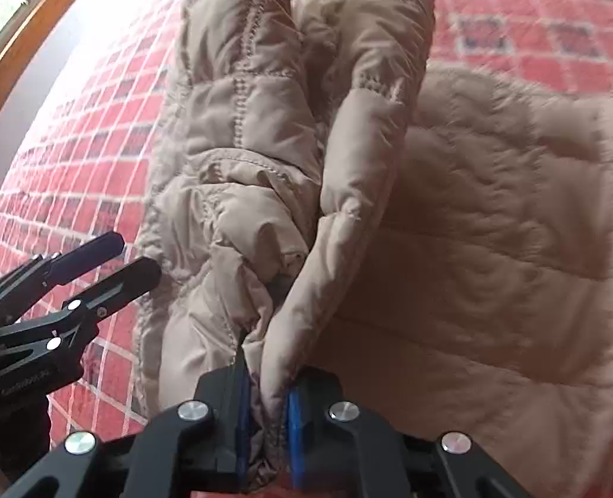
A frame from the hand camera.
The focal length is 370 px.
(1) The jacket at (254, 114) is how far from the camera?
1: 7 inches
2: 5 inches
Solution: 2
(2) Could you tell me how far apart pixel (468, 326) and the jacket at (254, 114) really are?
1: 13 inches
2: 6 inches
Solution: 2
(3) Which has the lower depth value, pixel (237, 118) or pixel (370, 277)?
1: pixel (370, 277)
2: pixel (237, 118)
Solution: 2
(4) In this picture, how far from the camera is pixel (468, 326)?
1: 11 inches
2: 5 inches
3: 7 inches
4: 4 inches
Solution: 3
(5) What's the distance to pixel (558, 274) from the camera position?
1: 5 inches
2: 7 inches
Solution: 2
